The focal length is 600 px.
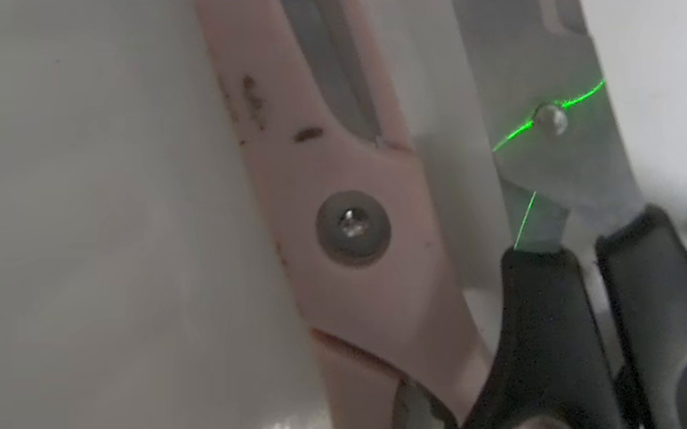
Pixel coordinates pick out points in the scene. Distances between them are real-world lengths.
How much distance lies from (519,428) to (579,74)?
5.4 centimetres

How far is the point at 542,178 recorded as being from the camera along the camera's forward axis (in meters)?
0.082

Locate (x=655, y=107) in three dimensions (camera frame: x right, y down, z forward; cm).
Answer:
(5.1, -1.6, 8.9)

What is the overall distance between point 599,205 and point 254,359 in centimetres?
6.4

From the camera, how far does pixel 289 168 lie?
93mm

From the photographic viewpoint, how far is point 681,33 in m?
0.085

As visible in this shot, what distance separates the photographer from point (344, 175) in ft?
0.304

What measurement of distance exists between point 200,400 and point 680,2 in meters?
0.100

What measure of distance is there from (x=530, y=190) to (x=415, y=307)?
26mm

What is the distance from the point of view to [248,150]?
0.308 ft

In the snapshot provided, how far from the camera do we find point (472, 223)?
9.7 centimetres

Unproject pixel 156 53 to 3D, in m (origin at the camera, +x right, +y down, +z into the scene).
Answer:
(-0.028, -0.023, 0.097)

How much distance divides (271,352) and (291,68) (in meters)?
0.047

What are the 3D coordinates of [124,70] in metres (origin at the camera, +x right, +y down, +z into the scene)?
(-0.032, -0.021, 0.098)

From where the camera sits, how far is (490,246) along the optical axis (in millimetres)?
98

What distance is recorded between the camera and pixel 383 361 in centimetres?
10.2

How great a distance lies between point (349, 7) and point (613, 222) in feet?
0.158

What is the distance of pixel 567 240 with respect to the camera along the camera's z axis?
0.084 meters
